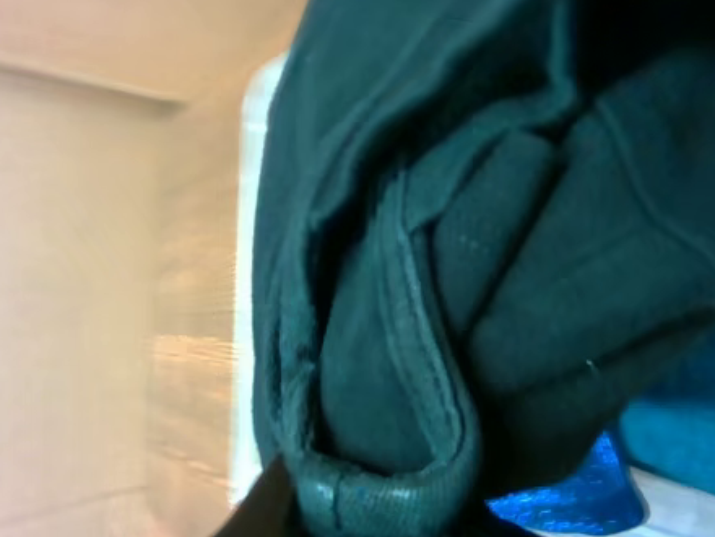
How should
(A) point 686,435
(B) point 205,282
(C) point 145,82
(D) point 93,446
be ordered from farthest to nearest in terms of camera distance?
(D) point 93,446 > (C) point 145,82 > (B) point 205,282 > (A) point 686,435

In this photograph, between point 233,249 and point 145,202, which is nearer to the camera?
point 233,249

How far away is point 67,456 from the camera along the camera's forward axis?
858 mm

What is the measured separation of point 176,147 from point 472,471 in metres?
0.874

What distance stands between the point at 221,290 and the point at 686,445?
57.3cm

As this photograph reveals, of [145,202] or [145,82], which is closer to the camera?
[145,82]

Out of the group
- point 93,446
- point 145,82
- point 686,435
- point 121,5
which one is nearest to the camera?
point 686,435

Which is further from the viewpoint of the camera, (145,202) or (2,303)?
(145,202)

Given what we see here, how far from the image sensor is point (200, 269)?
743mm

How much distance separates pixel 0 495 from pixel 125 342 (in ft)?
0.918

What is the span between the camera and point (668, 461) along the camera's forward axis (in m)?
0.204

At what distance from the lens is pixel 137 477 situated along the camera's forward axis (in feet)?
3.013

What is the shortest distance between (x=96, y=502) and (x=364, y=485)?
990 millimetres

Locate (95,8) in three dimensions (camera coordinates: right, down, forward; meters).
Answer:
(-0.312, -0.308, 0.619)

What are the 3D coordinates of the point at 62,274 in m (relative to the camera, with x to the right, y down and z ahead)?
(-0.483, 0.009, 0.865)

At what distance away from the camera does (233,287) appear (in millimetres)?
658

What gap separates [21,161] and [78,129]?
10.4cm

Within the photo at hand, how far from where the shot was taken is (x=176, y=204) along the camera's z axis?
83.8 cm

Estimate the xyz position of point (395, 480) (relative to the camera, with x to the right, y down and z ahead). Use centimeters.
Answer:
(0.5, 2.6, 6.5)

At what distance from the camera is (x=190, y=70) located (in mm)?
757

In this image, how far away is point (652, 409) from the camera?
0.672 feet

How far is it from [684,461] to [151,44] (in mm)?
735

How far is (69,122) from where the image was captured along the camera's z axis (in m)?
0.869
